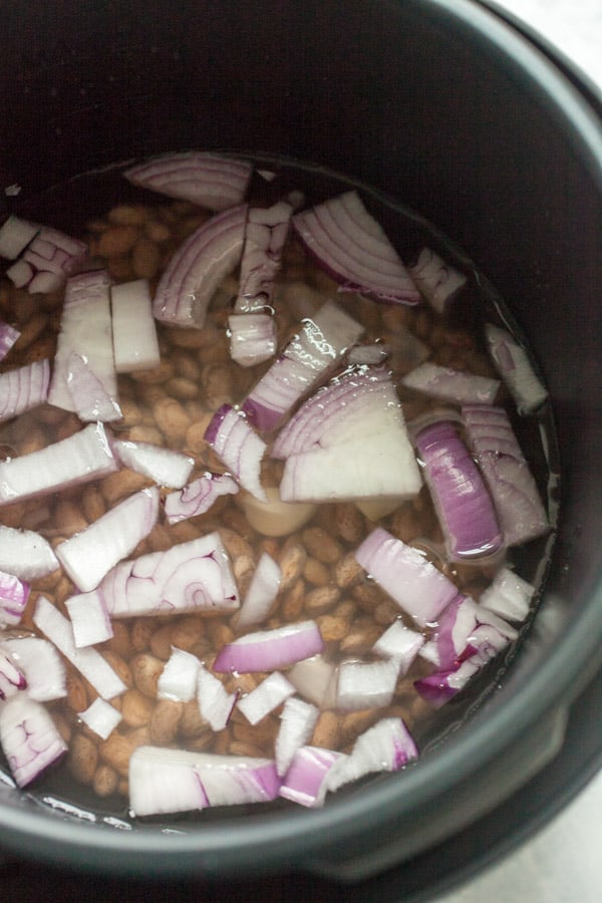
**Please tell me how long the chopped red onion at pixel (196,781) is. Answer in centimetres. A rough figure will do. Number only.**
4

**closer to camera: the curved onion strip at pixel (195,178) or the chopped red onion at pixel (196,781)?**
chopped red onion

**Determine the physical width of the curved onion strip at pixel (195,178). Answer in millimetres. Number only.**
16

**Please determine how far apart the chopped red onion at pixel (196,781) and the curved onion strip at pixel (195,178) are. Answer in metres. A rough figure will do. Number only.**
0.19

